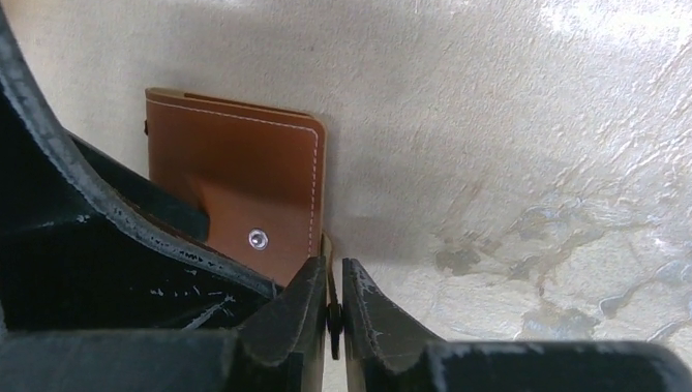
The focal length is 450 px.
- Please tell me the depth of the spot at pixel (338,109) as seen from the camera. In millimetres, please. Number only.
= 164
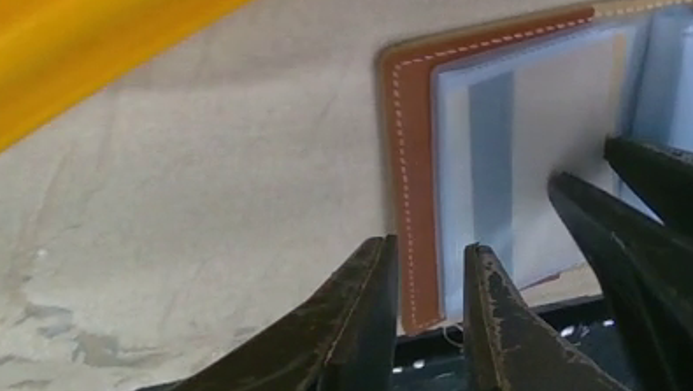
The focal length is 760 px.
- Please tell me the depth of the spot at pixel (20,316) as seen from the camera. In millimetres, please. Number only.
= 203
